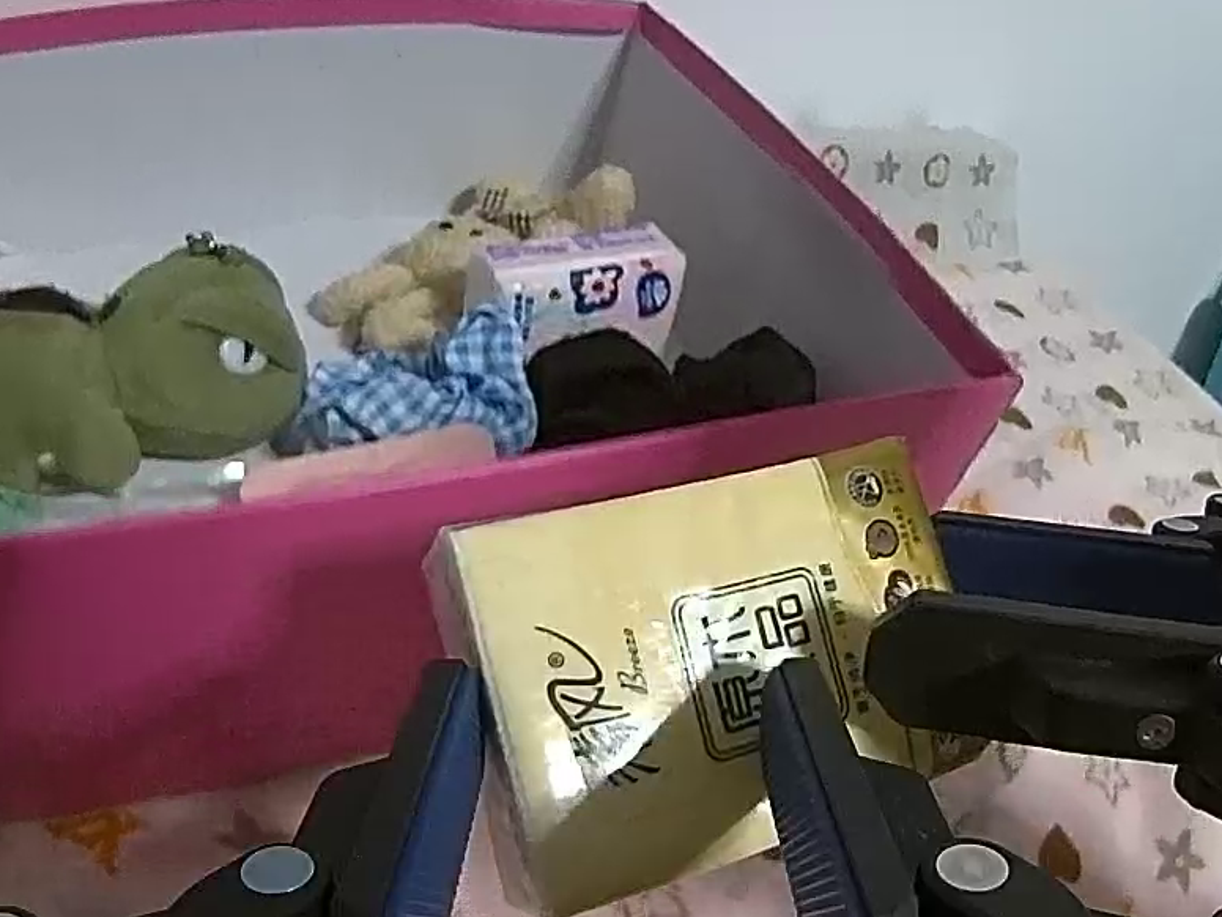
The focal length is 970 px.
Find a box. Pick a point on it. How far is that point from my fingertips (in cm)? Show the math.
Where the fingertips would meet: at (624, 689), depth ~ 13.1 cm
Box: at (624, 634), depth ~ 12.4 cm
Ahead = object depth - fingertip depth = 12.4 - 13.1 = -0.7 cm
Right of the fingertips ~ 0.0 cm
Down from the fingertips ~ -0.9 cm
Straight-line distance = sqrt(ahead**2 + right**2 + down**2) = sqrt((-0.7)**2 + 0.0**2 + (-0.9)**2) = 1.1 cm
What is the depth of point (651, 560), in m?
0.128
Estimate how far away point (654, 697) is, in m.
0.122
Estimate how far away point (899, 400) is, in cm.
22.3
